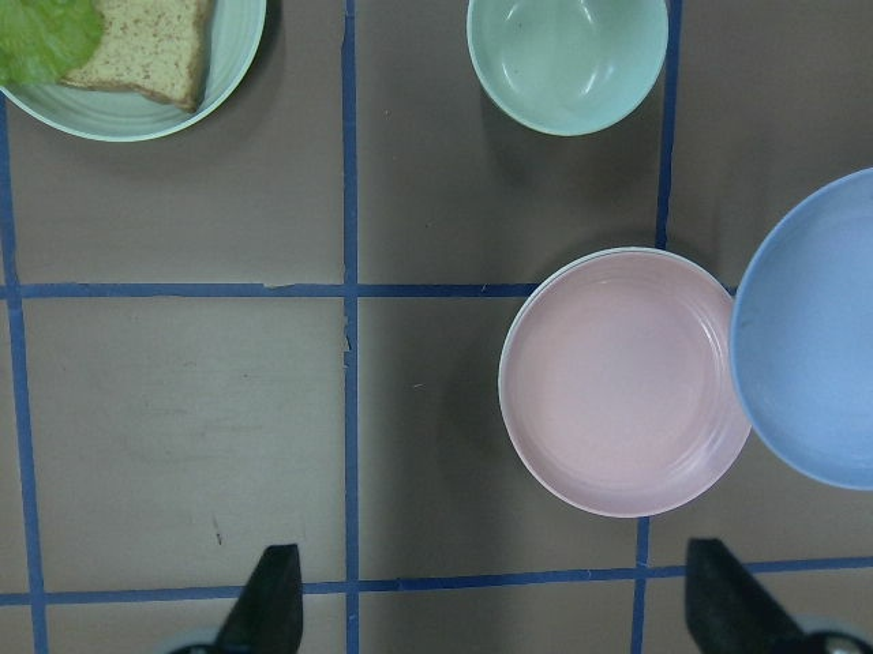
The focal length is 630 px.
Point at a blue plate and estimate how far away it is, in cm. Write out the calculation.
Position in the image: (801, 323)
Opposite edges: (801, 203), (801, 472)
Size in pixels = 472 - 203 = 269 px
Real size ≈ 18.6 cm
Depth = focal length * real size / size in pixels = 630 * 18.6 / 269 = 43.6 cm
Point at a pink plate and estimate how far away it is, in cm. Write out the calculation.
Position in the image: (625, 418)
Opposite edges: (601, 252), (639, 515)
Size in pixels = sqrt((639 - 601)^2 + (515 - 252)^2) = 266 px
Real size ≈ 21.2 cm
Depth = focal length * real size / size in pixels = 630 * 21.2 / 266 = 50.2 cm
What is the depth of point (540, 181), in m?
0.486
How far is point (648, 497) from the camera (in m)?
0.507
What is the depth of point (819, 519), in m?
0.548
